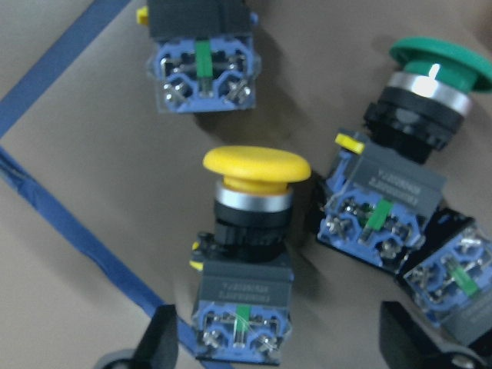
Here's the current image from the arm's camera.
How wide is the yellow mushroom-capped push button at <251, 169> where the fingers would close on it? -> 0.017 m wide.
